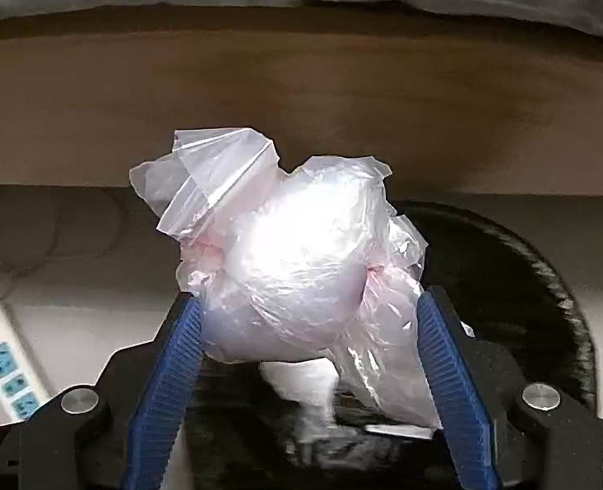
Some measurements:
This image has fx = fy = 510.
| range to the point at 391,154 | 11 inches |
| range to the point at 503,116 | 9 inches |
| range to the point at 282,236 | 4 inches |
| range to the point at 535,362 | 14 inches |
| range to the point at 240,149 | 4 inches |
